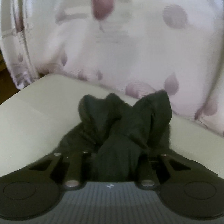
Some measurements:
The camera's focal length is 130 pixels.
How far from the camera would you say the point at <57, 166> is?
About 2.7 inches.
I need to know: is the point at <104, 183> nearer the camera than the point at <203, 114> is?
Yes.
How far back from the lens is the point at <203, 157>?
About 11.3 inches.
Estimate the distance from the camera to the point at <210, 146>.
About 12.4 inches.
